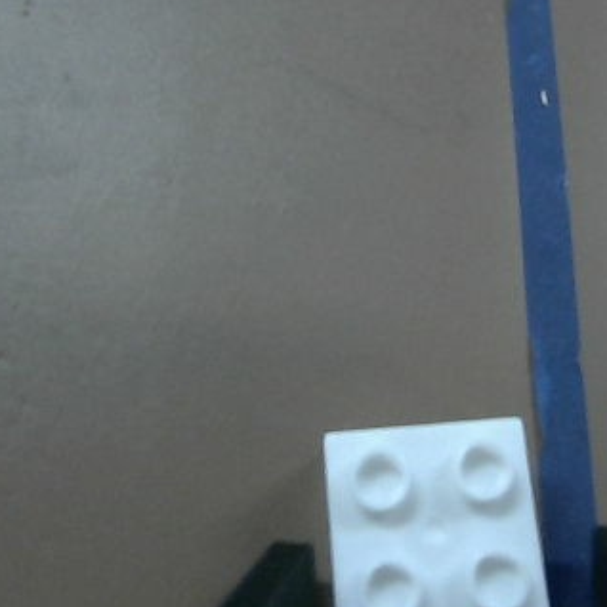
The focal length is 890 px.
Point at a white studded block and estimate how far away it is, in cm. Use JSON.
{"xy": [432, 506], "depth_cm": 13.5}
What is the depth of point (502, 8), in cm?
19.0
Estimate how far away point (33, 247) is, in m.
0.17
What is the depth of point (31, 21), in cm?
18.0
